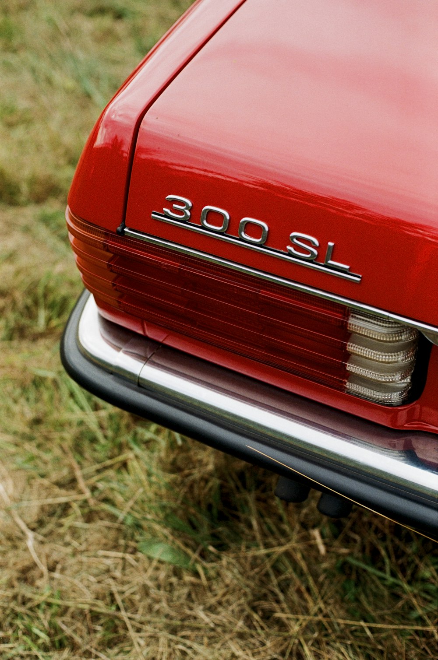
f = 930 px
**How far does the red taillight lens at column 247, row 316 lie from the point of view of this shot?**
97.5 centimetres

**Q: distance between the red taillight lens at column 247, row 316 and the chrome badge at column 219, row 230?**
10.5 centimetres

